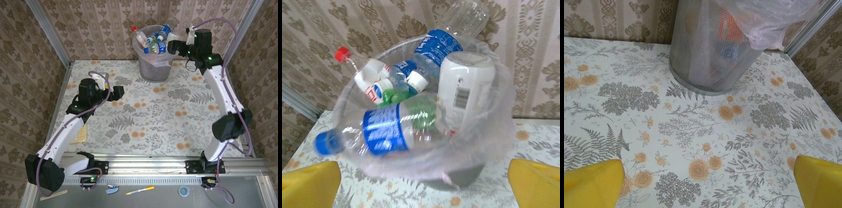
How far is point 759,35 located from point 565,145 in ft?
1.276

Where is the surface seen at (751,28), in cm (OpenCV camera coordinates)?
(7.9, -12.6, 28.0)

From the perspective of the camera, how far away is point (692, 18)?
0.325 metres

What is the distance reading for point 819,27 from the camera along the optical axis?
2.355 ft

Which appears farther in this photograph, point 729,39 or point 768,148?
point 768,148

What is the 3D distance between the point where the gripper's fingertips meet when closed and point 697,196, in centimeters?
26.1

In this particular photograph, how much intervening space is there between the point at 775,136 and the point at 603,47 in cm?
52.2

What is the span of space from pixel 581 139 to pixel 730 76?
0.337m

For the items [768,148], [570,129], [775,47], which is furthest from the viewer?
[768,148]

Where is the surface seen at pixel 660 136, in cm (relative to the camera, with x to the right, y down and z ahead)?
(-9.3, 6.8, 35.5)

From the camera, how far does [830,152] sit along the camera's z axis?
0.511 meters

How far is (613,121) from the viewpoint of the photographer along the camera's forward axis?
0.339 metres

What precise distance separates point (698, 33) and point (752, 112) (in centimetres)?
27.5

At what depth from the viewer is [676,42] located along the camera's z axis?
0.407 metres

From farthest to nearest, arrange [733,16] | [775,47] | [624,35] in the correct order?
[624,35]
[775,47]
[733,16]

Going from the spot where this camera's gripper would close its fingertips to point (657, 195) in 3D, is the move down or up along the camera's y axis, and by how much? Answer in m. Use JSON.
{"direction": "down", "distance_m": 0.125}

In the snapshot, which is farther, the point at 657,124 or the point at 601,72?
the point at 601,72

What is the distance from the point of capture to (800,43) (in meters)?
0.789

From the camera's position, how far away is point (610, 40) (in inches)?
18.14

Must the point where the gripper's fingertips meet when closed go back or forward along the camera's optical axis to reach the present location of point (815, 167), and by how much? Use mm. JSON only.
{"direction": "back", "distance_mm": 18}

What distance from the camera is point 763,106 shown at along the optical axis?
52.3cm

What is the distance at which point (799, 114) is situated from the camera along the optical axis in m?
0.566

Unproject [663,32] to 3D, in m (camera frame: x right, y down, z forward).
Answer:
(-0.125, -0.220, 0.517)

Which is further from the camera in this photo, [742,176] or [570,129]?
[742,176]

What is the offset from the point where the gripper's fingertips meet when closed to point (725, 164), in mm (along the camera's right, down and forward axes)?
(45, 97, 278)

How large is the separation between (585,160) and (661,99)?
0.191 metres

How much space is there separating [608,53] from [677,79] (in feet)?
0.624
